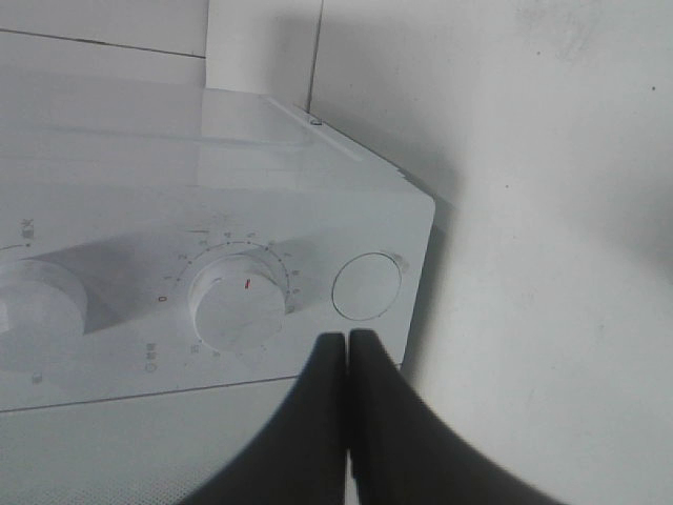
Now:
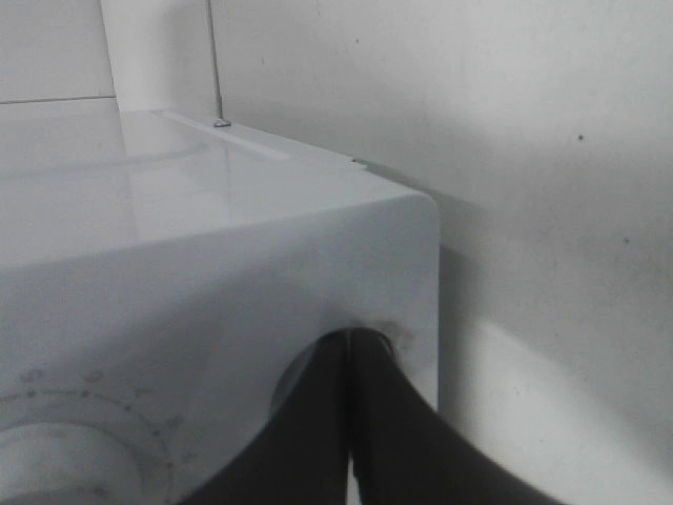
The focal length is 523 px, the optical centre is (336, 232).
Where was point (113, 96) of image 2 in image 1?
[203, 57]
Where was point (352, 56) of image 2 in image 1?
[411, 106]
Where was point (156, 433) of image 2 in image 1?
[287, 275]
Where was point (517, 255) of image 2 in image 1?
[470, 237]
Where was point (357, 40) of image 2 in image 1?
[415, 98]
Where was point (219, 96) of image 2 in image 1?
[310, 95]
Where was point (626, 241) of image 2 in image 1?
[513, 237]
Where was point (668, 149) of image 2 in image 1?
[534, 200]
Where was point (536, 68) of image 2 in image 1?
[496, 148]
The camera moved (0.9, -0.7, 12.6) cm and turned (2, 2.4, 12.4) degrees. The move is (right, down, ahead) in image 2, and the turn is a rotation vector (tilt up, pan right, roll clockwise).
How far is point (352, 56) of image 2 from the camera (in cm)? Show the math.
In image 1: (411, 106)
Lens distortion: small
Corrected for the turn = (411, 106) rotated by (-2, -2.4, -12.4) degrees = (362, 115)
Shift in y = 115 − 56 = 59 px
Pixels from centre = 115 − 232 = -117 px
Depth = (focal length × move down − pixels from centre × move ahead) ÷ shift = (523 × (-0.7) − (-117) × 12.6) ÷ 59 = (-366.1 − (-1474.2)) ÷ 59 = 1108.1 ÷ 59 = 18.8 cm
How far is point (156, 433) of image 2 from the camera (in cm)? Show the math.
In image 1: (287, 275)
Lens distortion: small
Corrected for the turn = (287, 275) rotated by (-2, -2.4, -12.4) degrees = (277, 306)
Shift in y = 306 − 433 = -127 px
Pixels from centre = 306 − 232 = 74 px
Depth = (focal length × move down − pixels from centre × move ahead) ÷ shift = (523 × (-0.7) − 74 × 12.6) ÷ (-127) = (-366.1 − 932.4) ÷ (-127) = -1298.5 ÷ (-127) = 10.2 cm
